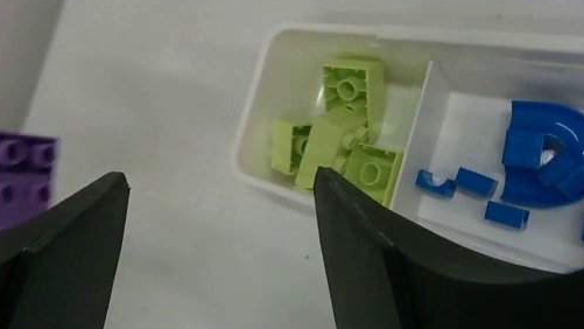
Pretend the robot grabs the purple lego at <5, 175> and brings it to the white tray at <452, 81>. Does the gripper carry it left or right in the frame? Right.
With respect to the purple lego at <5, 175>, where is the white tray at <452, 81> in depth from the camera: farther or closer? Farther.
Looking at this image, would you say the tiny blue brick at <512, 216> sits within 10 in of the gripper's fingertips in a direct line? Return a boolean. True
